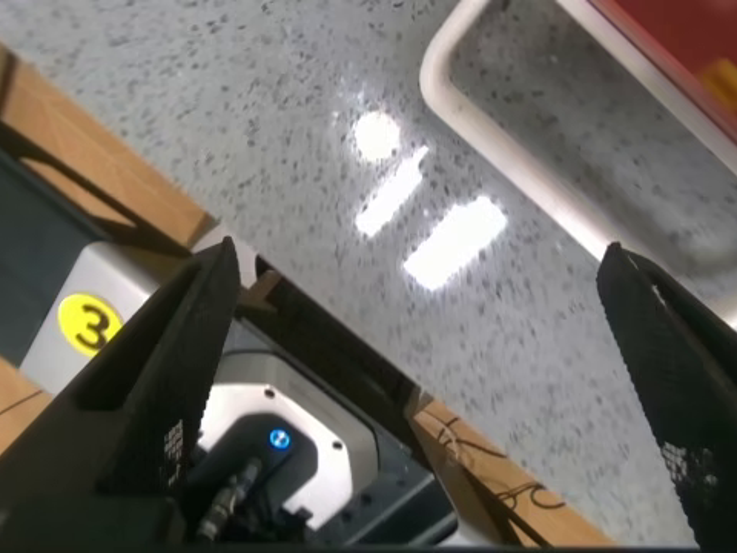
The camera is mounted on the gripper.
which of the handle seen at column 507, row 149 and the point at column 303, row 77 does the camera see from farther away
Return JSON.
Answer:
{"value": "point at column 303, row 77"}
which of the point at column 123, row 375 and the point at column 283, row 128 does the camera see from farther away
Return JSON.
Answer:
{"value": "point at column 283, row 128"}
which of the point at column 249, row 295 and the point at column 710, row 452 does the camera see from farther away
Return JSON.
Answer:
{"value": "point at column 249, row 295"}
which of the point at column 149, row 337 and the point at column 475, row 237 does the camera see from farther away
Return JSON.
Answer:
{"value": "point at column 475, row 237"}
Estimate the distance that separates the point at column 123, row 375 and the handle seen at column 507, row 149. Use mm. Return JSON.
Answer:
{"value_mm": 139}
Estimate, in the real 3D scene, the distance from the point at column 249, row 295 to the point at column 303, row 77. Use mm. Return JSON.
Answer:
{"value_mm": 205}
